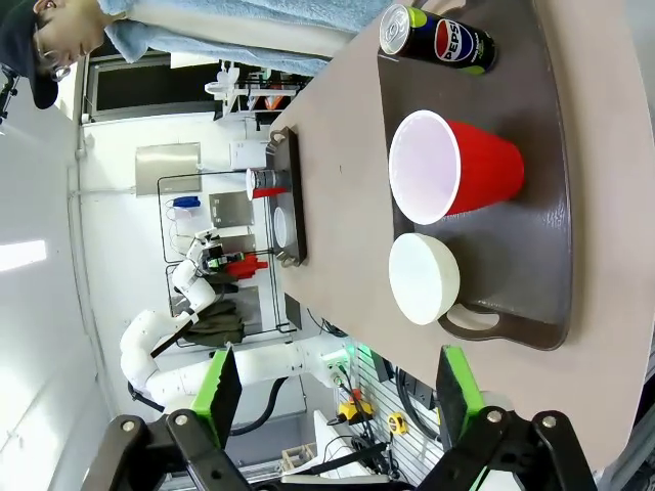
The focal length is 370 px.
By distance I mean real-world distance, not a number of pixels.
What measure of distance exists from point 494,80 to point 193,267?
1.094 metres

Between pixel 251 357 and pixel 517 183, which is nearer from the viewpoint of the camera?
pixel 517 183

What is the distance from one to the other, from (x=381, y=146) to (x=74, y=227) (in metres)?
4.253

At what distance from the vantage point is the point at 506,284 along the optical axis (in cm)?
36.8

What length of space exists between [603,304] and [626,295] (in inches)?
1.04

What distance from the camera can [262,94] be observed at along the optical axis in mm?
2938

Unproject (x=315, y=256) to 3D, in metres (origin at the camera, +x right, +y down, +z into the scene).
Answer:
(-0.043, 0.007, 0.942)

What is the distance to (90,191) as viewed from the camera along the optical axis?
373.0 centimetres

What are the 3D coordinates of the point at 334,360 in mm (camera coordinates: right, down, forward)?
(5, 338, 1141)

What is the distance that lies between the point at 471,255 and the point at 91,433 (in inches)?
181.05

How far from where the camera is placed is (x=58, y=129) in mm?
3106

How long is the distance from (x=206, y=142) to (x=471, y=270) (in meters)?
4.301

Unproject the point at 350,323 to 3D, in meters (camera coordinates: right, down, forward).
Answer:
(0.038, 0.150, 0.785)

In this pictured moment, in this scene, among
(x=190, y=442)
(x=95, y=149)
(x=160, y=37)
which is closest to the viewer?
(x=190, y=442)

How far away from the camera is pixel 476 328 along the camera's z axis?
40.4cm

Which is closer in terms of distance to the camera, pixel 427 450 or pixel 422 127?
pixel 422 127

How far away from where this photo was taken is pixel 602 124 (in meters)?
0.233

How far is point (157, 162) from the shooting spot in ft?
13.046

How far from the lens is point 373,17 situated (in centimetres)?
57.8

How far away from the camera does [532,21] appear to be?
269 millimetres

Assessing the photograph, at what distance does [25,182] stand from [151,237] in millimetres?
1726

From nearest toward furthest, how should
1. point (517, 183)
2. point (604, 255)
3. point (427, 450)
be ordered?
point (604, 255)
point (517, 183)
point (427, 450)

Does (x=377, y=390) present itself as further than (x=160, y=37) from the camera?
Yes
